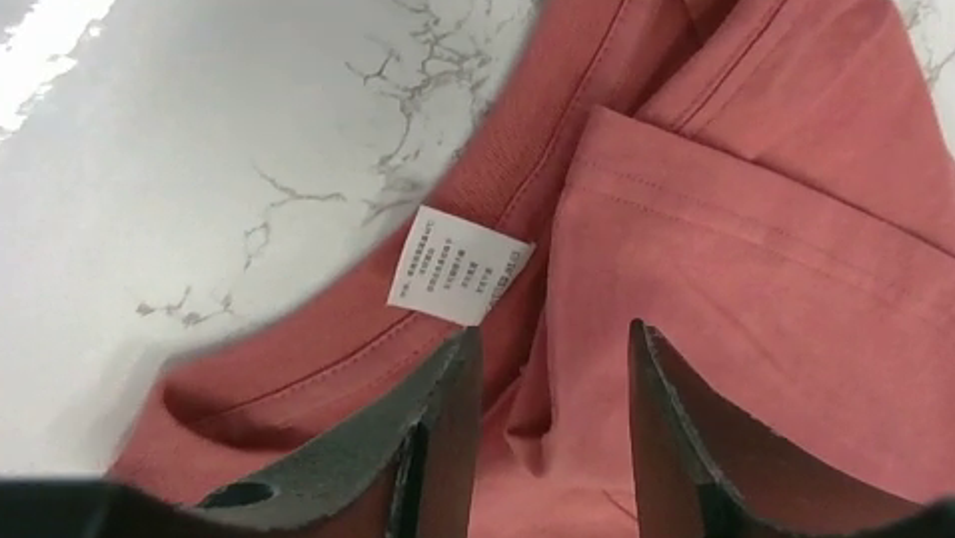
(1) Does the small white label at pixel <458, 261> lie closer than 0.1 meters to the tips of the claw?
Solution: yes
